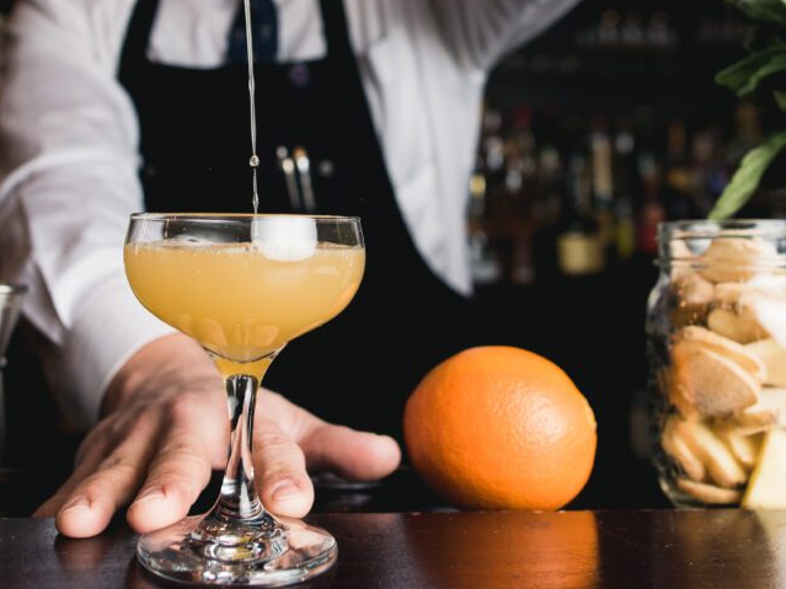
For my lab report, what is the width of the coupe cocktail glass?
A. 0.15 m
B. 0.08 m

B

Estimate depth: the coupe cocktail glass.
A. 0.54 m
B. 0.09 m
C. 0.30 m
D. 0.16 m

A

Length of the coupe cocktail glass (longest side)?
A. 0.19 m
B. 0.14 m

B

